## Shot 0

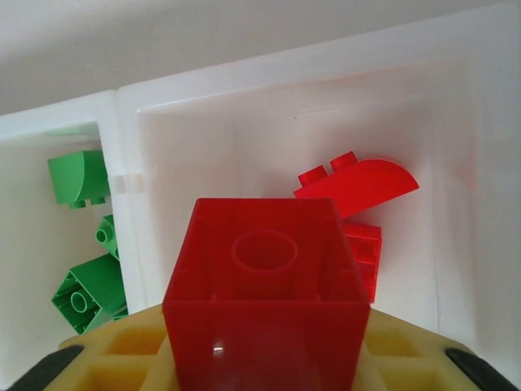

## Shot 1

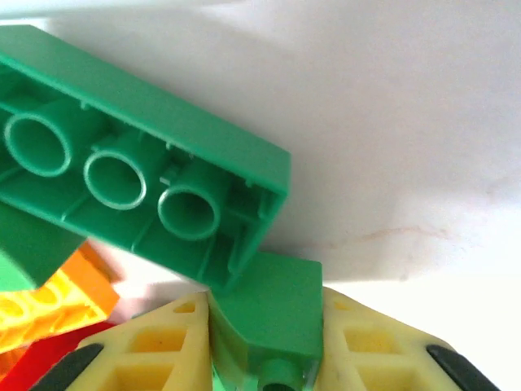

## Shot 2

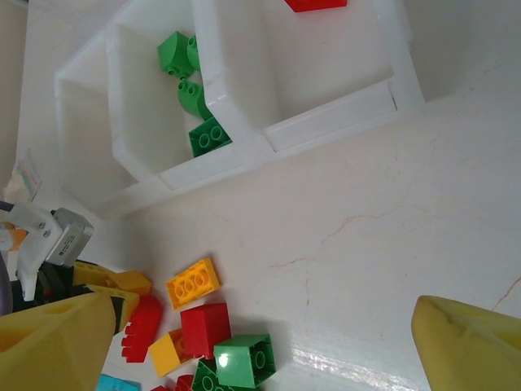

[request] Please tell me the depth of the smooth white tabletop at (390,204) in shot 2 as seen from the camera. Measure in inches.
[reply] 9.0 inches
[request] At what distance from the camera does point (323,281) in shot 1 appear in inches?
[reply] 4.0 inches
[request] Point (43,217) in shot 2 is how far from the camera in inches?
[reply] 10.7 inches
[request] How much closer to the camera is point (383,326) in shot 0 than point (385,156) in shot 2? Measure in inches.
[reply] 6.3 inches
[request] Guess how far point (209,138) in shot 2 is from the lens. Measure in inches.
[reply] 11.7 inches
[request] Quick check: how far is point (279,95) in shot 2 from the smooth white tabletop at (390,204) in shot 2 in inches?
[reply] 5.2 inches
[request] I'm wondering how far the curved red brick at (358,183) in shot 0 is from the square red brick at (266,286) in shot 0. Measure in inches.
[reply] 3.1 inches
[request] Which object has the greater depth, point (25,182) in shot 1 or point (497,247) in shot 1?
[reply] Point (497,247) in shot 1
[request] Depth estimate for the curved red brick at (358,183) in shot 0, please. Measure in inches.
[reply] 5.2 inches
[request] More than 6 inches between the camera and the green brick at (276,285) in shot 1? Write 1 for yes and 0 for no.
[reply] 0
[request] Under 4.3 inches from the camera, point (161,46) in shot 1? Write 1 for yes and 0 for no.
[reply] 1
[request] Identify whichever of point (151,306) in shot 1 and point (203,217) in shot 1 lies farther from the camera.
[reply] Point (151,306) in shot 1
